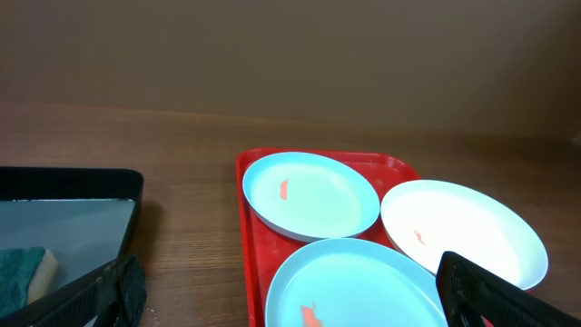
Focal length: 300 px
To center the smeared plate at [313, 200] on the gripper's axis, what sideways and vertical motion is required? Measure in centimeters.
Right: 3.2cm and down: 15.2cm
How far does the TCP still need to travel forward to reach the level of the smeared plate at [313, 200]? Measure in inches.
10.8in
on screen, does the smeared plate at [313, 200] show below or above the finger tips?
Above
